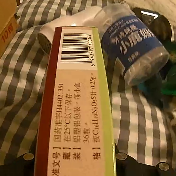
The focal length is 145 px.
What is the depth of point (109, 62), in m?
0.179
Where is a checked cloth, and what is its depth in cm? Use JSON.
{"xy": [4, 96], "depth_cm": 15.5}
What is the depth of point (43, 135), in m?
0.073
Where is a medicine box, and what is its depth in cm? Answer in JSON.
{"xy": [77, 110], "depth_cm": 7.9}
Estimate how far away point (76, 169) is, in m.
0.063
